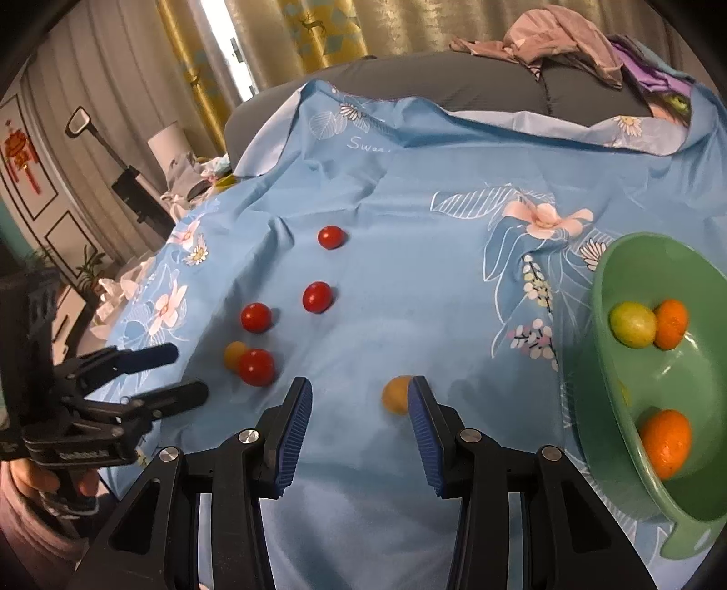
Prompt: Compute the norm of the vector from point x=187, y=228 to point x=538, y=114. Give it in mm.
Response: 724

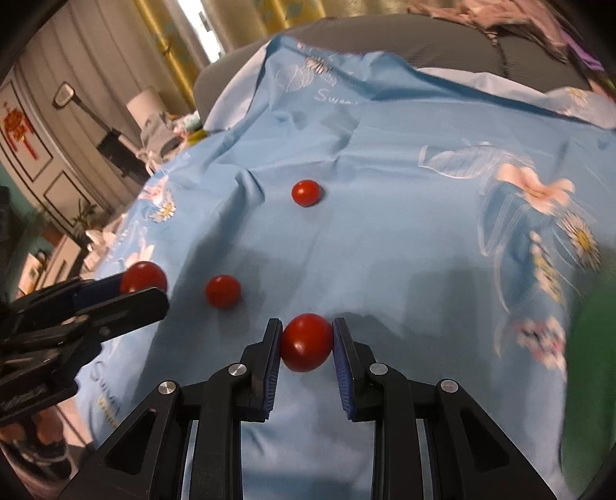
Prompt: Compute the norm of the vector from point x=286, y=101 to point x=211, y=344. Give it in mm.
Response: 435

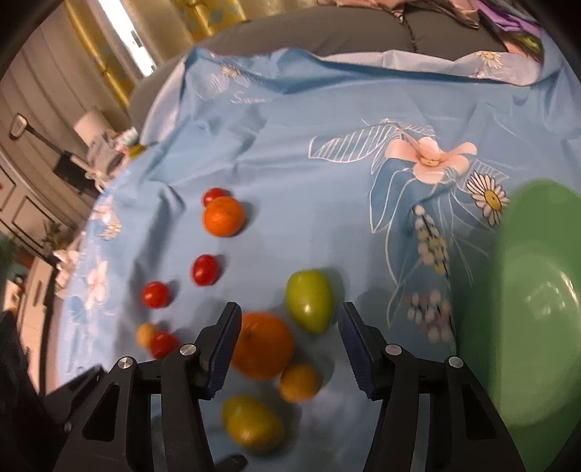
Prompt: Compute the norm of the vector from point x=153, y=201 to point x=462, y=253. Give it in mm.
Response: 345

